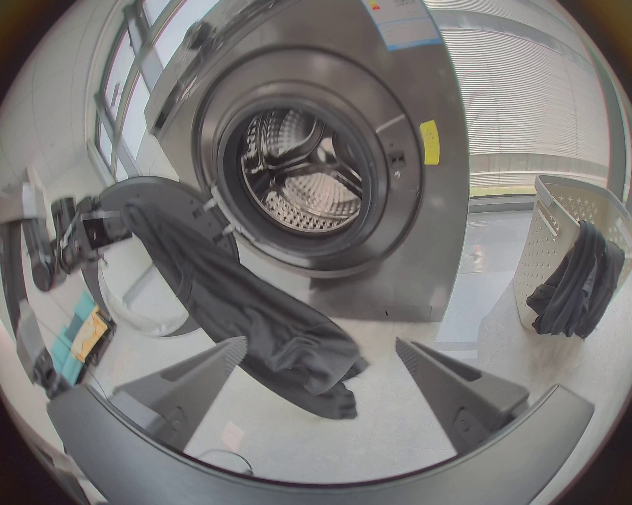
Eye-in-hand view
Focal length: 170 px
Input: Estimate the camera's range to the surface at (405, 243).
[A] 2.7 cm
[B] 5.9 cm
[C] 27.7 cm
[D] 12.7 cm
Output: C
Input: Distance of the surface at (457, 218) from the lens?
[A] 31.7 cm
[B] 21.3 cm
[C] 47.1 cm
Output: B
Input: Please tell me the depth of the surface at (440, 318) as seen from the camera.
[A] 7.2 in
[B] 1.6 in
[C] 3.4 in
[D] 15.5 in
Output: D
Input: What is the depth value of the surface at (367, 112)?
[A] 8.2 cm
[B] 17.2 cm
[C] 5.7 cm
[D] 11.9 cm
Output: B
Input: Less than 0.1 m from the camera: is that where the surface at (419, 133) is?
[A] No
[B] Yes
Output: A
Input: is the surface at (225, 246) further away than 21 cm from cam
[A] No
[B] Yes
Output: B
